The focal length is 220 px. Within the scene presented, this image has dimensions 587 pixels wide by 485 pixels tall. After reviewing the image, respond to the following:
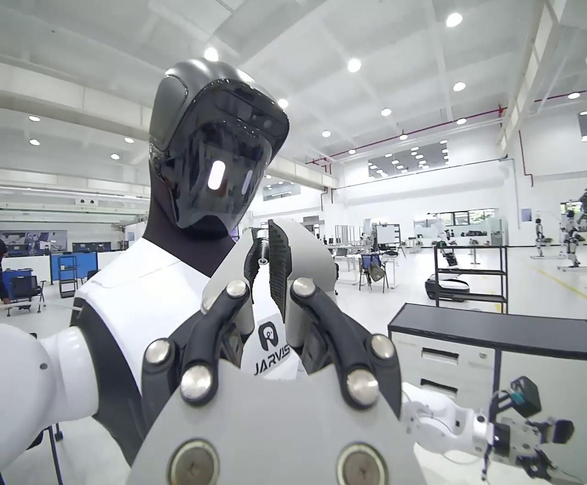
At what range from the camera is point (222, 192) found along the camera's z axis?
30.6 centimetres

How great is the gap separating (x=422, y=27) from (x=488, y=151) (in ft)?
13.731

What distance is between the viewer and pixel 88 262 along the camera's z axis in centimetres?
502.1

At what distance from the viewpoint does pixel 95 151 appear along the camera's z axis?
586.1 cm

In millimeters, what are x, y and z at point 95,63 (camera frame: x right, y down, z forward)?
(-3519, -3237, 3911)

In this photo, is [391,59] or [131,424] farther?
[391,59]

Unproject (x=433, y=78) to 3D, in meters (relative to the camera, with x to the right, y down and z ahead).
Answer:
(3.482, -3.595, 4.760)

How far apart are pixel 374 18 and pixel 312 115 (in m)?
2.526

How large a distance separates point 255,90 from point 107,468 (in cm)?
205.0

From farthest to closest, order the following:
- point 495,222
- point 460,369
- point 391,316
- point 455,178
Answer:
point 455,178, point 495,222, point 391,316, point 460,369

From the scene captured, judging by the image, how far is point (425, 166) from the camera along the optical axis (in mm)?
6771

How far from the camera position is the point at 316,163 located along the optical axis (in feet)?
26.203

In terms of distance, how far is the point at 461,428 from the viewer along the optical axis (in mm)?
388

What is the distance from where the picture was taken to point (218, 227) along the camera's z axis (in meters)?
0.337

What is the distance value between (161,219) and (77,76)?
6215 mm

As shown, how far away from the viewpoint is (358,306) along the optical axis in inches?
148.24

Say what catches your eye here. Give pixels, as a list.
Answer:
- small threaded bolt [263,250]

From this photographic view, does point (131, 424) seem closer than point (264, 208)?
Yes
